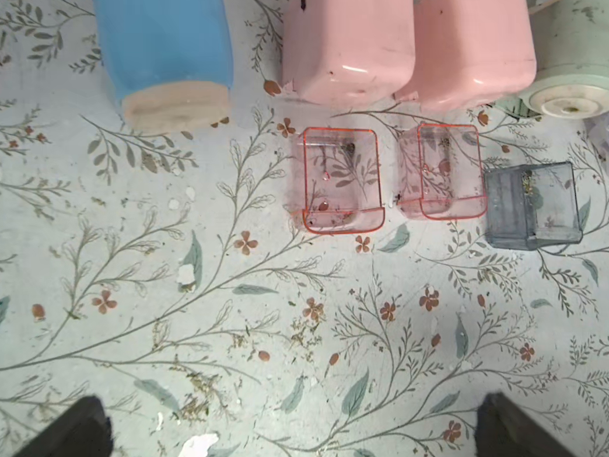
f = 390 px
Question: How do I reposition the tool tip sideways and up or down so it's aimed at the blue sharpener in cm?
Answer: 5.7 cm to the left, 7.2 cm up.

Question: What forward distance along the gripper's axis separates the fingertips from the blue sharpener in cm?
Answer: About 10.6 cm.

